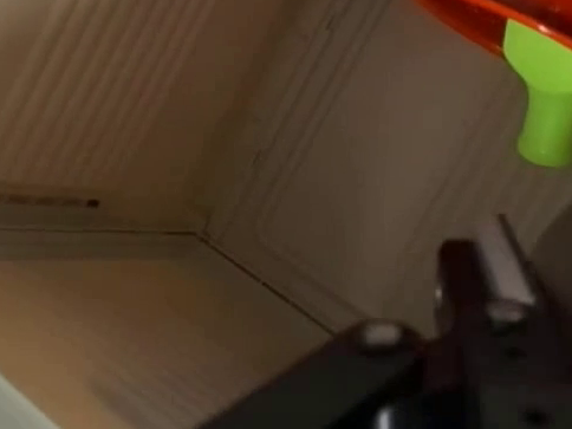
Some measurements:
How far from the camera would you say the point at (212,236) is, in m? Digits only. 0.553
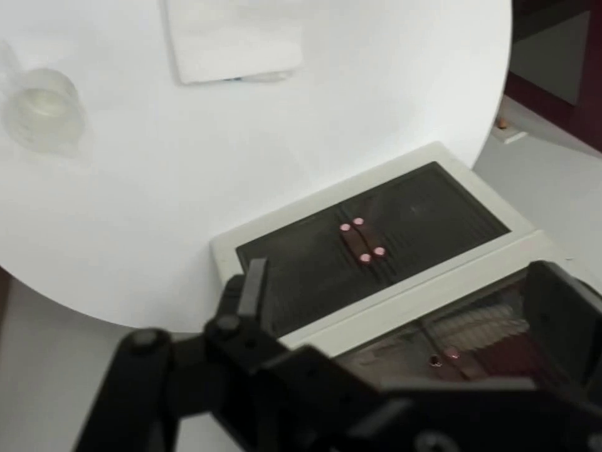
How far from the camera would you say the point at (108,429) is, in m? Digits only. 0.082
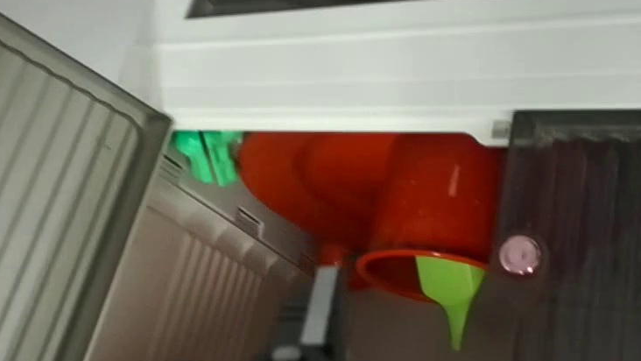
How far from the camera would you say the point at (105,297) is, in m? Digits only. 0.329
